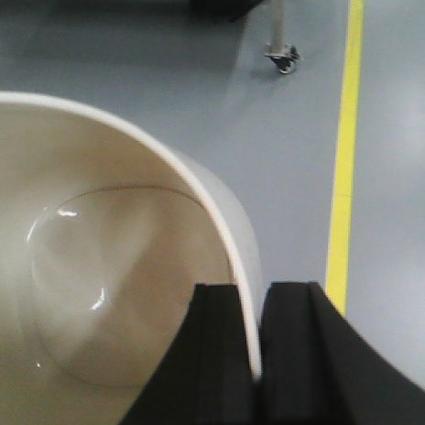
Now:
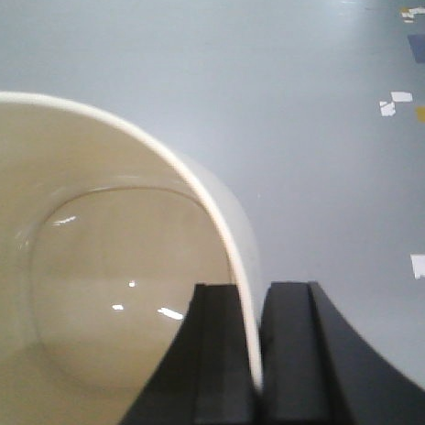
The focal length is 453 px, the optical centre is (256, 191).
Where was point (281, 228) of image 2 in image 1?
[277, 227]
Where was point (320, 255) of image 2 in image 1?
[315, 253]
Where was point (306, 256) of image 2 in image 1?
[301, 255]
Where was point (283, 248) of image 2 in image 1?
[279, 247]
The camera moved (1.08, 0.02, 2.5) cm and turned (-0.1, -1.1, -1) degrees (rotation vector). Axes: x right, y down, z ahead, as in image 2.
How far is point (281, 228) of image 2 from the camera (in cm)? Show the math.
Match in image 1: (277, 227)
Lens distortion: small
Without the rotation = (277, 227) rotated by (0.1, 1.1, 1) degrees = (285, 227)
Disparity in x = 285 − 281 = 4 px, too small to triangulate
Estimated depth ≈ 127.5 cm
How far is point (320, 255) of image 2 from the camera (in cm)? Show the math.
Match in image 1: (315, 253)
Lens distortion: small
Without the rotation = (315, 253) rotated by (0.1, 1.1, 1) degrees = (323, 253)
Disparity in x = 323 − 320 = 3 px, too small to triangulate
Estimated depth ≈ 121.5 cm
